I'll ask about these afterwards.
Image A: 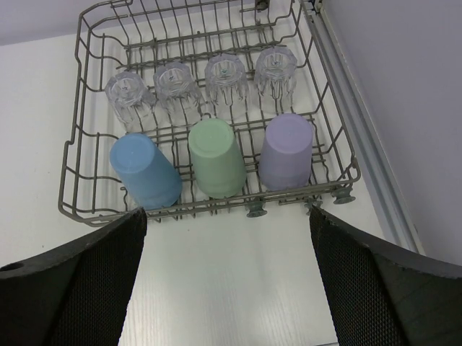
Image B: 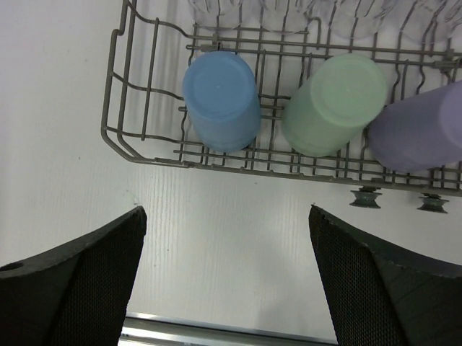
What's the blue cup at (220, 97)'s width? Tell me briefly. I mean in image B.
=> About 61 millimeters, judging by the image.
